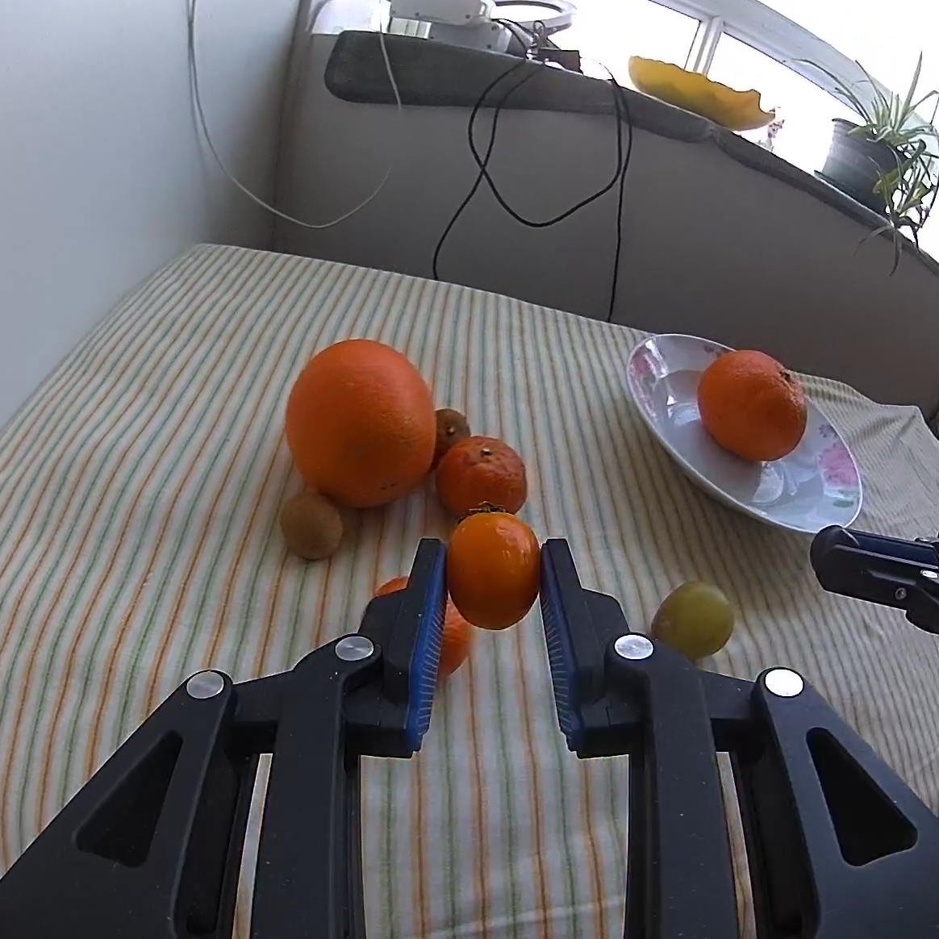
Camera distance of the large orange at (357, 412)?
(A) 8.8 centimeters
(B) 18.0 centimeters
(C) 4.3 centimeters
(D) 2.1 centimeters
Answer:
(B) 18.0 centimeters
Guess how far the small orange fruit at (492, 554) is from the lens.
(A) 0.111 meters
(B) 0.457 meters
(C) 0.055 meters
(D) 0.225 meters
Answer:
(A) 0.111 meters
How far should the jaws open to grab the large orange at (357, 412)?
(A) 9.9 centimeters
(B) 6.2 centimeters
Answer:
(B) 6.2 centimeters
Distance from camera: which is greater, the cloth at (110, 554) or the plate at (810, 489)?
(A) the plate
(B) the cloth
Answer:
(A) the plate
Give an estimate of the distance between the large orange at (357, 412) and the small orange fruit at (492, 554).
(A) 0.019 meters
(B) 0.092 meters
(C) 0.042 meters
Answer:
(B) 0.092 meters
